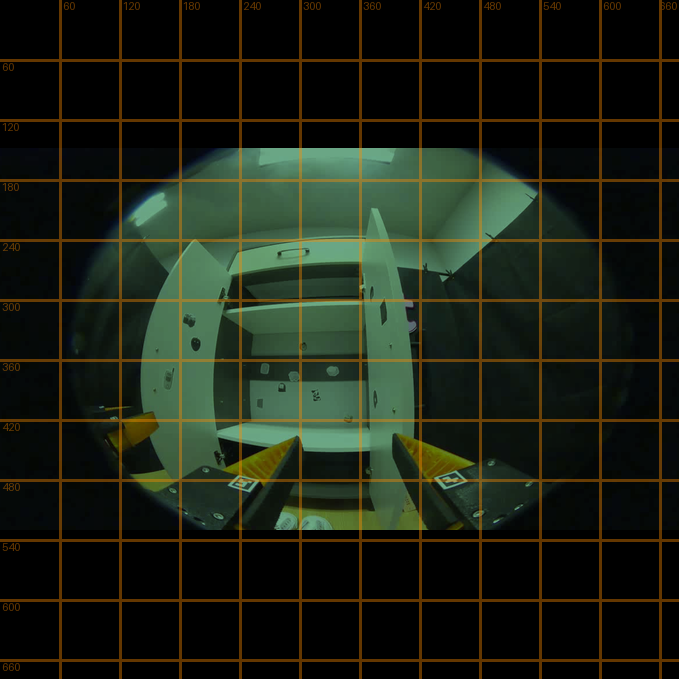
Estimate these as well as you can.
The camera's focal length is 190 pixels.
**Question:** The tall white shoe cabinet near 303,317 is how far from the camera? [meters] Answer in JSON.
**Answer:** {"answer_m": 0.641}

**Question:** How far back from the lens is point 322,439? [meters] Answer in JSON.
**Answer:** {"answer_m": 0.499}

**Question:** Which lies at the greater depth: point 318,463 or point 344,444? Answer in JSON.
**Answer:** {"answer": "point 318,463"}

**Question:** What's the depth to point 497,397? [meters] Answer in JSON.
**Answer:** {"answer_m": 0.620}

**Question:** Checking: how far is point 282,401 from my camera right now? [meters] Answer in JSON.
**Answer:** {"answer_m": 0.733}

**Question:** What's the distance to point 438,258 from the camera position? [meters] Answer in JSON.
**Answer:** {"answer_m": 1.855}

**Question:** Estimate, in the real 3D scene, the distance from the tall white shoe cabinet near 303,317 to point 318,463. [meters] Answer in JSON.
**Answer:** {"answer_m": 0.686}

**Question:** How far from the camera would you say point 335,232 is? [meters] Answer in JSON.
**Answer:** {"answer_m": 1.908}

